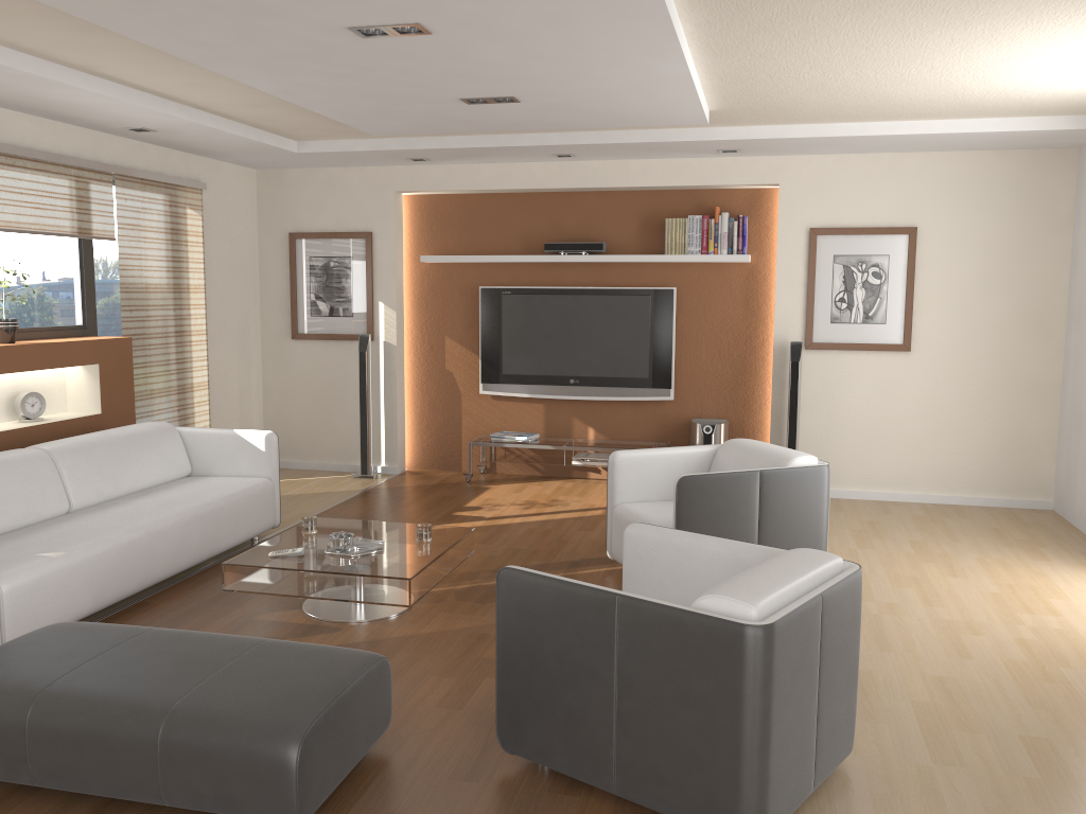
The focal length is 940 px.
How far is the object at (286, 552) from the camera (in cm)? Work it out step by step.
Opposite edges: (268, 555), (304, 550)
Real span ~ 16.9 cm
Span in the image = sqrt((304 - 268)**2 + (555 - 550)**2) = 36 px
Depth = focal length * real span / span in the image = 940 * 16.9 / 36 = 441.3 cm
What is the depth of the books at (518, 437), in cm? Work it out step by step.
Opposite edges: (490, 436), (539, 438)
Real span ~ 39.6 cm
Span in the image = sqrt((539 - 490)**2 + (438 - 436)**2) = 49 px
Depth = focal length * real span / span in the image = 940 * 39.6 / 49 = 759.7 cm
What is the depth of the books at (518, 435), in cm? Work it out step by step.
Opposite edges: (490, 434), (538, 438)
Real span ~ 39.3 cm
Span in the image = sqrt((538 - 490)**2 + (438 - 434)**2) = 48 px
Depth = focal length * real span / span in the image = 940 * 39.3 / 48 = 769.6 cm
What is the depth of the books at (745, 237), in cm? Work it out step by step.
Opposite edges: (745, 215), (744, 254)
Real span ~ 29.5 cm
Span in the image = sqrt((745 - 744)**2 + (254 - 215)**2) = 39 px
Depth = focal length * real span / span in the image = 940 * 29.5 / 39 = 711.0 cm
